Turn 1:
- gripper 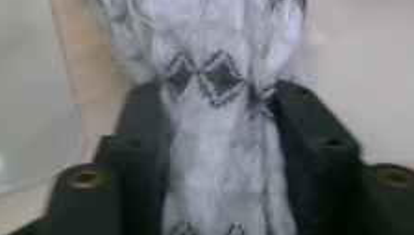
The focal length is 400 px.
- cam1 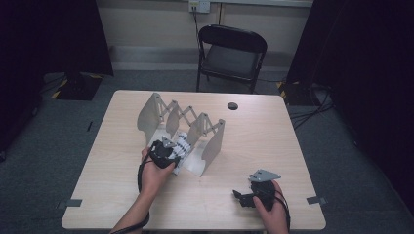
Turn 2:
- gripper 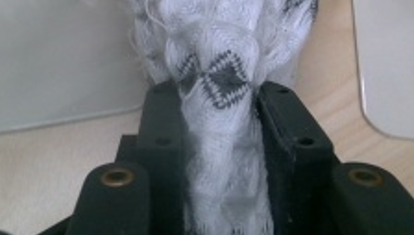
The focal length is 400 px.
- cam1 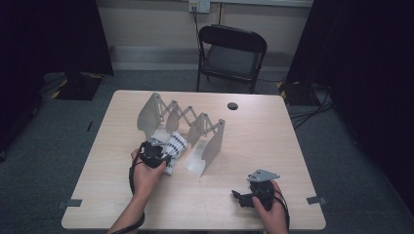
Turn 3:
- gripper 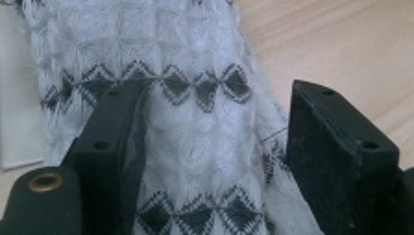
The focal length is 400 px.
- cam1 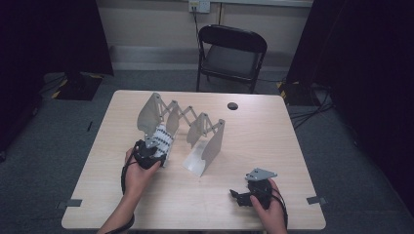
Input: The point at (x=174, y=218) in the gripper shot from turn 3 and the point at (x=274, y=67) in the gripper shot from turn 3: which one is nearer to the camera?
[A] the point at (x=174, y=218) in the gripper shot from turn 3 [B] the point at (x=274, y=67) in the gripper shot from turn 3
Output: A
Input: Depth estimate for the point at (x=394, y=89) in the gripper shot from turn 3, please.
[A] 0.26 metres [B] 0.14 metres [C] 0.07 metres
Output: B
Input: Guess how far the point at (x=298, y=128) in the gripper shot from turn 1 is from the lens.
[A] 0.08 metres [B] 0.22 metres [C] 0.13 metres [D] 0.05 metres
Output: A
